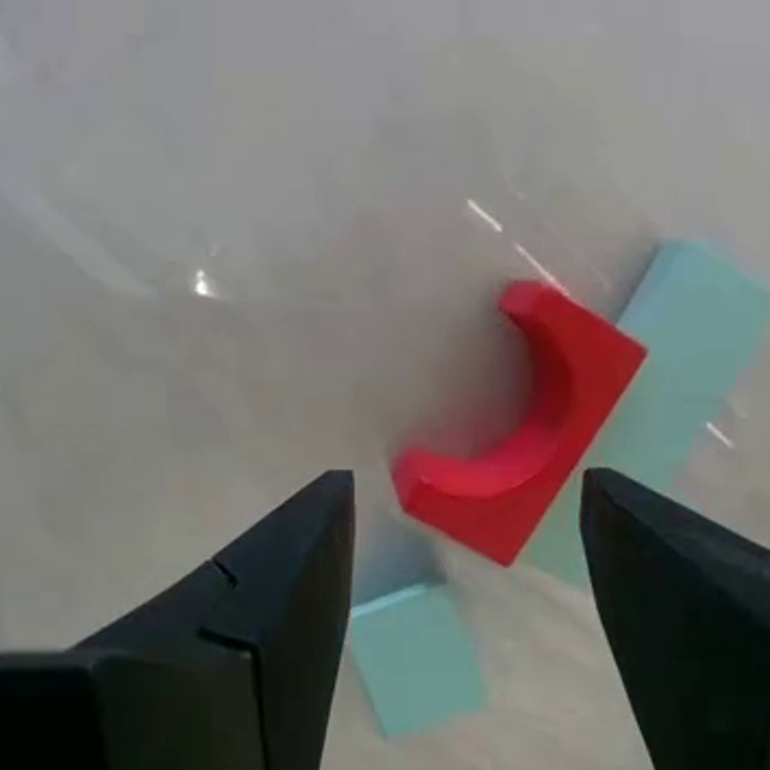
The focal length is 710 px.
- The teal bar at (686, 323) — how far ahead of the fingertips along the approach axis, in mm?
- 85mm more.
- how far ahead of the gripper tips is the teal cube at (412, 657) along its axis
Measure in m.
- Still 0.053m.
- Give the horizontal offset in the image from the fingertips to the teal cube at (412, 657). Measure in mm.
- Roughly 12mm to the left.
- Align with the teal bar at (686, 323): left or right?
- The teal bar at (686, 323)? right.
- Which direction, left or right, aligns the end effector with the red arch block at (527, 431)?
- Right, no doubt.
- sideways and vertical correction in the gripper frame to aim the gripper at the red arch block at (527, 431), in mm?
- Shift 18mm to the right and 20mm down.
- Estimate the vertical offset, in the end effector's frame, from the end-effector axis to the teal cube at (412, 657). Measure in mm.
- Move 76mm down.
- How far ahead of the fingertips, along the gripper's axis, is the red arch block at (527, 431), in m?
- Roughly 0.073m ahead of the tips.
